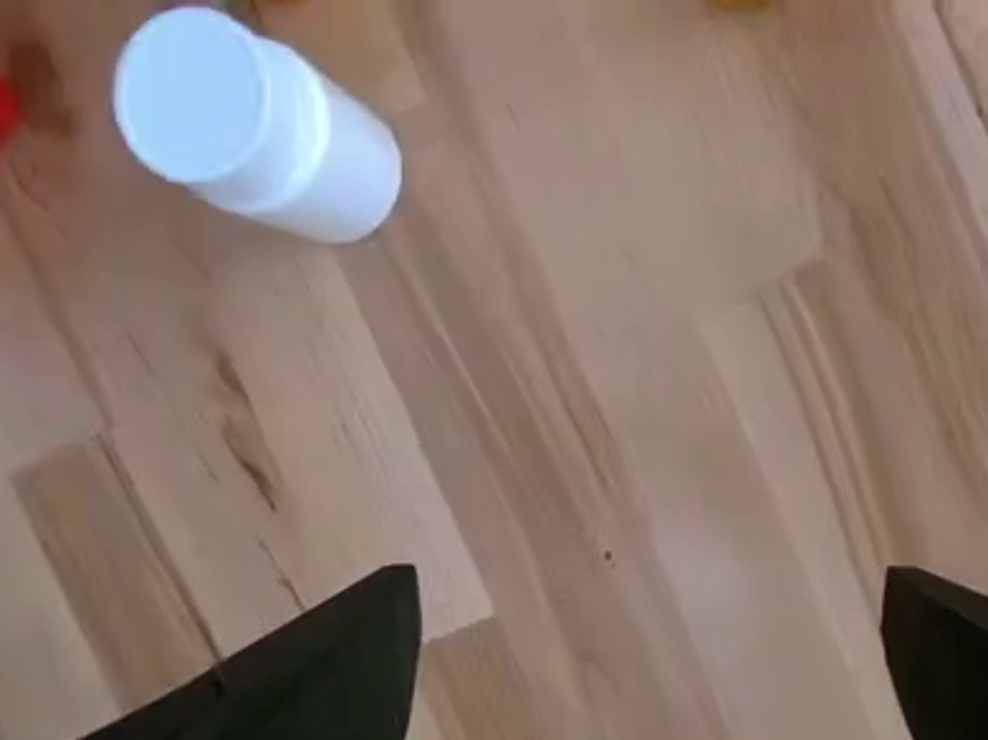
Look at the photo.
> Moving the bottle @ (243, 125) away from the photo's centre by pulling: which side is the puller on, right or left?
left
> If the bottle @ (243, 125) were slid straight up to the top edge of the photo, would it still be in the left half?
yes
